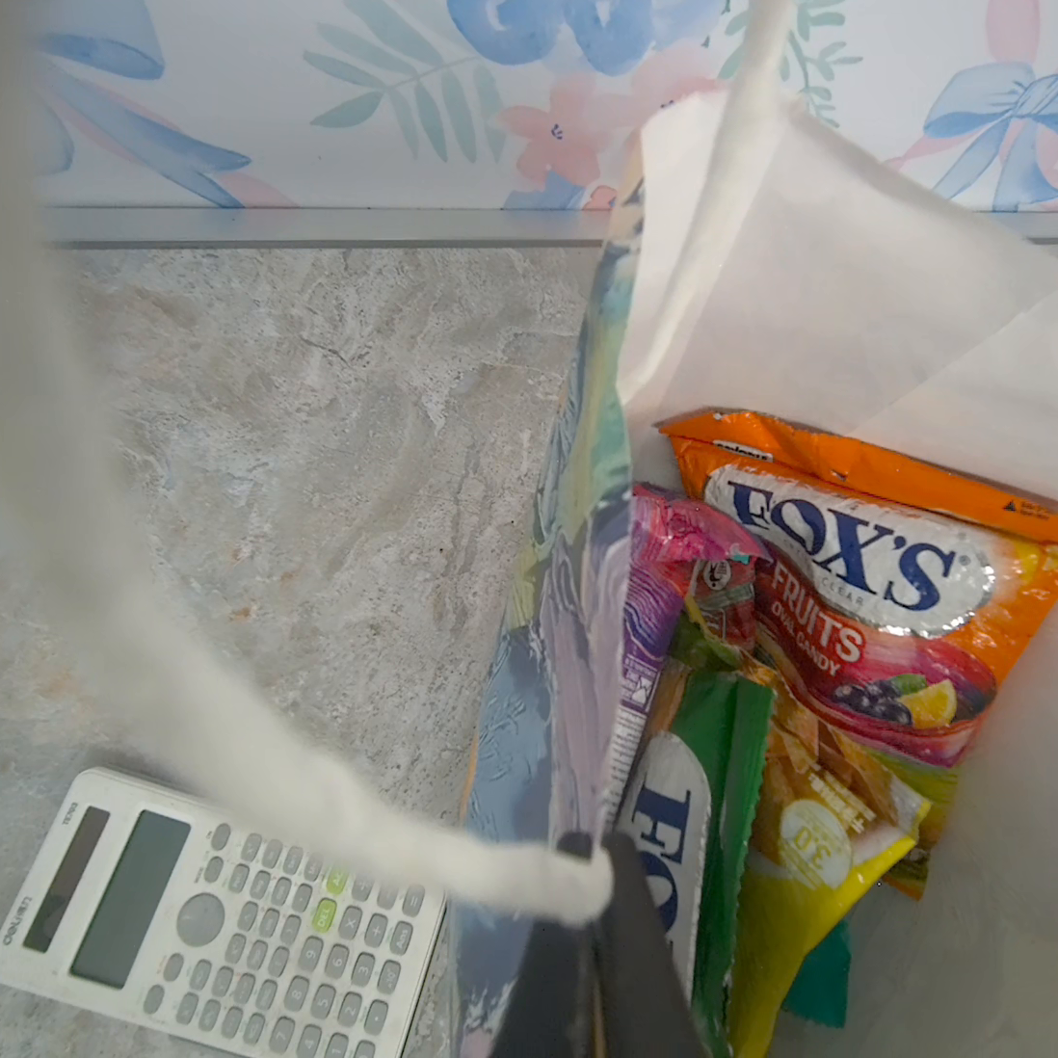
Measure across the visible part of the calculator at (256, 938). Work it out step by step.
Real size ≈ 16.6 cm
Opposite edges: (31, 869), (419, 988)
Apparent size = √((419 - 31)² + (988 - 869)²) = 406 px
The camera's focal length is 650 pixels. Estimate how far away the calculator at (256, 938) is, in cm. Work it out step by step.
Depth = focal length · real size / apparent size = 650 · 16.6 / 406 = 26.6 cm
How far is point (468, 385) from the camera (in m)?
0.371
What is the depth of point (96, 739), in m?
0.295
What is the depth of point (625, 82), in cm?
35.7
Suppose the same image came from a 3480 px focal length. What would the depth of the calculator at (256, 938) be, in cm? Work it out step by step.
Depth = focal length · real size / apparent size = 3480 · 16.6 / 406 = 142.3 cm
